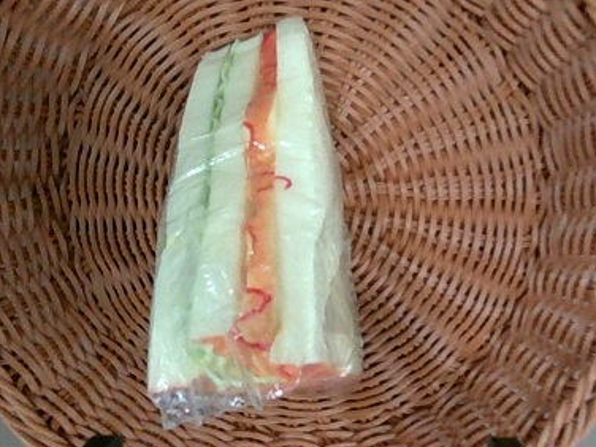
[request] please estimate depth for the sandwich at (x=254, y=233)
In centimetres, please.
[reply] 18
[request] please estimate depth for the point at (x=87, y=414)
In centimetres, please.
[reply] 28
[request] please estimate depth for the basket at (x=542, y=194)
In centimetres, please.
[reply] 26
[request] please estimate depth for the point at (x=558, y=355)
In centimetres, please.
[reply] 23
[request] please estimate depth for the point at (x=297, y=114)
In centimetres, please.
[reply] 21
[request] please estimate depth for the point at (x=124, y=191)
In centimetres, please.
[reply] 29
